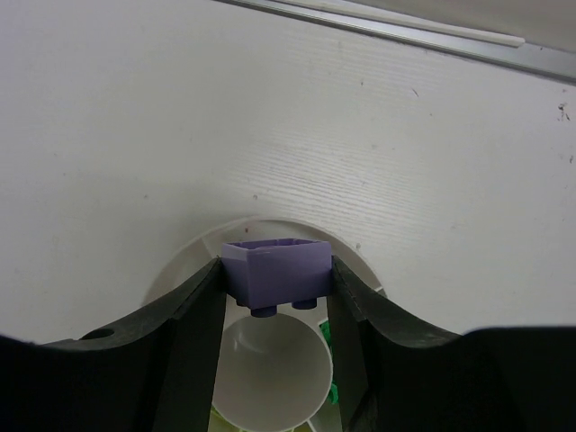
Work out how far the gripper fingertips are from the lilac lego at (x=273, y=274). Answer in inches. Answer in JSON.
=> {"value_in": 1.0}
